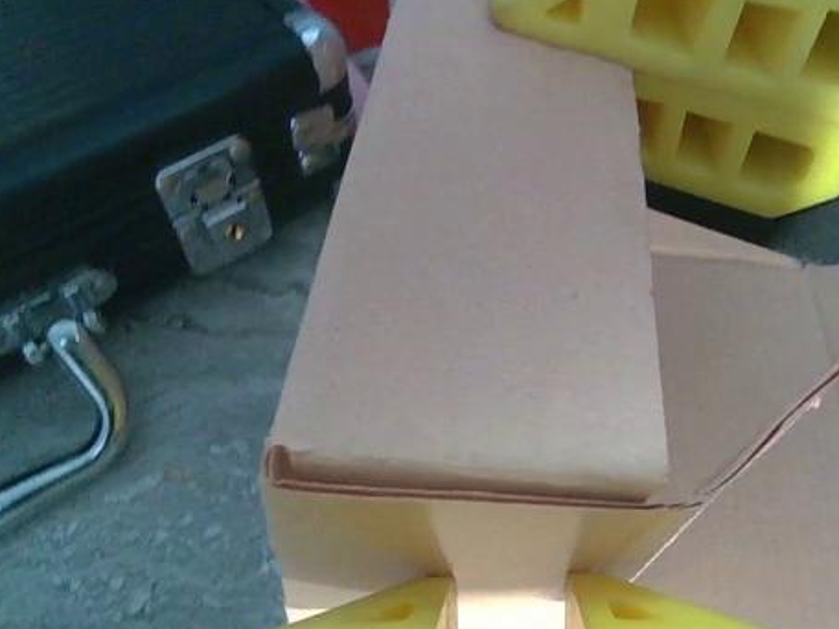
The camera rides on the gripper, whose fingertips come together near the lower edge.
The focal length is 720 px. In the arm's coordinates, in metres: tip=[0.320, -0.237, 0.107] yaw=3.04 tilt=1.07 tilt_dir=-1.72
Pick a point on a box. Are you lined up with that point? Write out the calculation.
Box: at (527, 398)
Spot straight below the gripper: (506, 614)
Error right in the picture ~ 0.000 m
Error up in the picture ~ 0.014 m
Picture right, in the arm's axes = (cos(yaw), sin(yaw)) = (cos(3.04), sin(3.04)) = (-0.995, 0.101)
Picture up, in the arm's axes = (-sin(yaw), cos(yaw)) = (-0.101, -0.995)
Move = error right * picture right + error up * picture up = 0.000 * (-0.995, 0.101) + 0.014 * (-0.101, -0.995) = (-0.001, -0.014) m
Target = tip + move = (0.320, -0.237) + (-0.001, -0.014) = (0.319, -0.251) m
Length of the move = sqrt((-0.001)**2 + (-0.014)**2) = 0.014 m
Lined up (within 0.02 m)? 0.014 < 0.02, so yes
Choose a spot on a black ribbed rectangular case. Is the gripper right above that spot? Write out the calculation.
Black ribbed rectangular case: at (109, 80)
Spot straight below the gripper: (506, 614)
Error right in the picture ~ -0.098 m
Error up in the picture ~ 0.131 m
Picture right, in the arm's axes = (cos(yaw), sin(yaw)) = (cos(3.04), sin(3.04)) = (-0.995, 0.101)
Picture up, in the arm's axes = (-sin(yaw), cos(yaw)) = (-0.101, -0.995)
Move = error right * picture right + error up * picture up = -0.098 * (-0.995, 0.101) + 0.131 * (-0.101, -0.995) = (0.084, -0.140) m
Target = tip + move = (0.320, -0.237) + (0.084, -0.140) = (0.404, -0.377) m
Length of the move = sqrt(0.084**2 + (-0.140)**2) = 0.163 m
Lined up (within 0.02 m)? 0.163 >= 0.02, so no
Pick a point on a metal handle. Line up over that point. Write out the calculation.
Metal handle: at (15, 499)
Spot straight below the gripper: (506, 614)
Error right in the picture ~ -0.114 m
Error up in the picture ~ 0.045 m
Picture right, in the arm's axes = (cos(yaw), sin(yaw)) = (cos(3.04), sin(3.04)) = (-0.995, 0.101)
Picture up, in the arm's axes = (-sin(yaw), cos(yaw)) = (-0.101, -0.995)
Move = error right * picture right + error up * picture up = -0.114 * (-0.995, 0.101) + 0.045 * (-0.101, -0.995) = (0.109, -0.056) m
Target = tip + move = (0.320, -0.237) + (0.109, -0.056) = (0.429, -0.293) m
Length of the move = sqrt(0.109**2 + (-0.056)**2) = 0.123 m
Lined up to begin with (within 0.02 m)? 0.123 >= 0.02, so no
